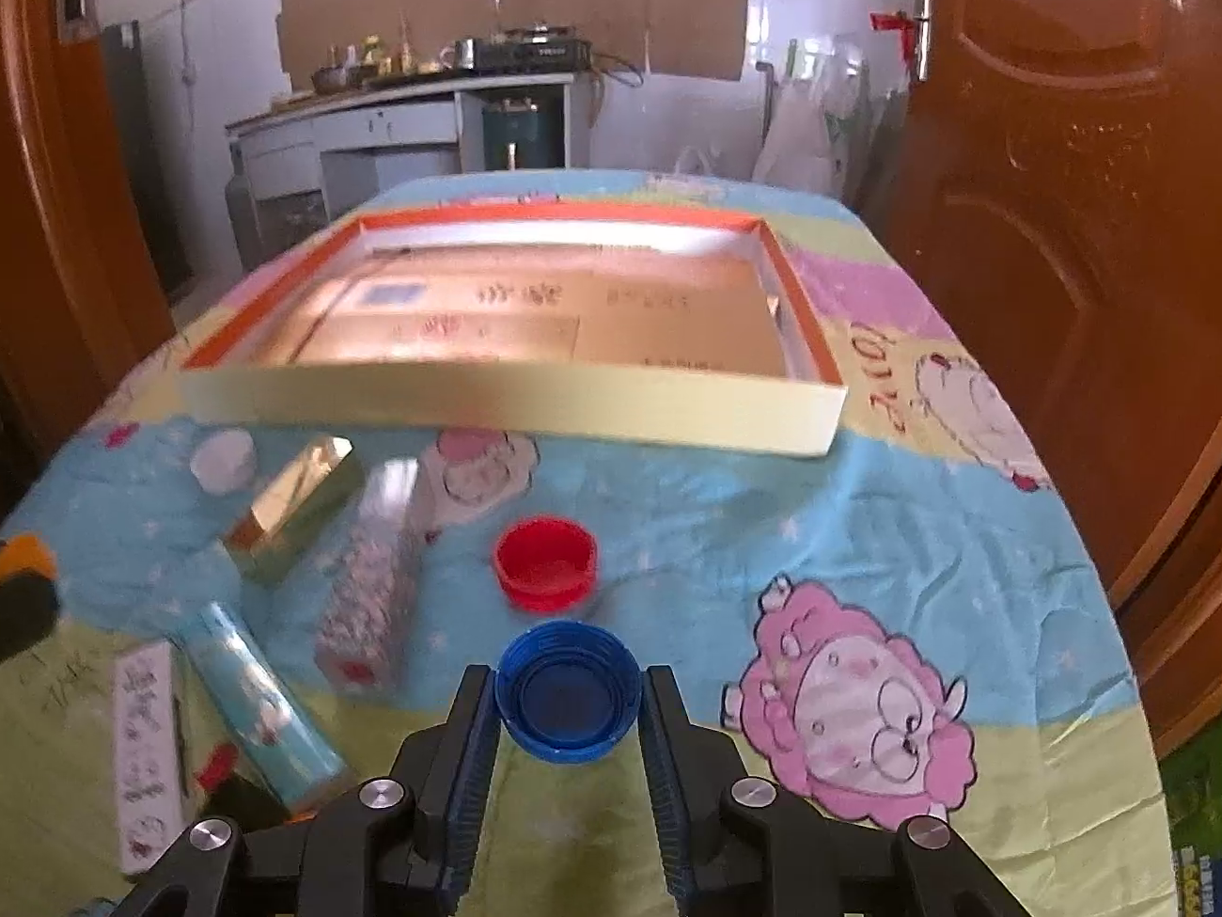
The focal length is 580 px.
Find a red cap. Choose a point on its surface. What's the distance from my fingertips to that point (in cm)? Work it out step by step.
Where the fingertips would meet: at (578, 692), depth: about 12.9 cm
Red cap: at (544, 556), depth: about 17.9 cm
Forward = object depth - fingertip depth = 17.9 - 12.9 = 5.0 cm
Right of the fingertips: about -1.0 cm
Down from the fingertips: about -2.9 cm
Straight-line distance = sqrt(forward^2 + right^2 + down^2) = sqrt(5.0^2 + (-1.0)^2 + (-2.9)^2) = 5.9 cm
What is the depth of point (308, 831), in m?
0.069
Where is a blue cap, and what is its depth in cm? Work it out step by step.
Pixel: (565, 679)
Edge pixels: (568, 620), (568, 762)
Apparent span = 762 - 620 = 142 px
Real span: about 3.0 cm
Distance from the camera = focal length * real span / apparent span = 580 * 3.0 / 142 = 12.3 cm
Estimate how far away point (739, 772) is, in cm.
8.8
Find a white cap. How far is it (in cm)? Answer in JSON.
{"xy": [226, 463], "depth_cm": 21.1}
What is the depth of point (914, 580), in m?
0.174
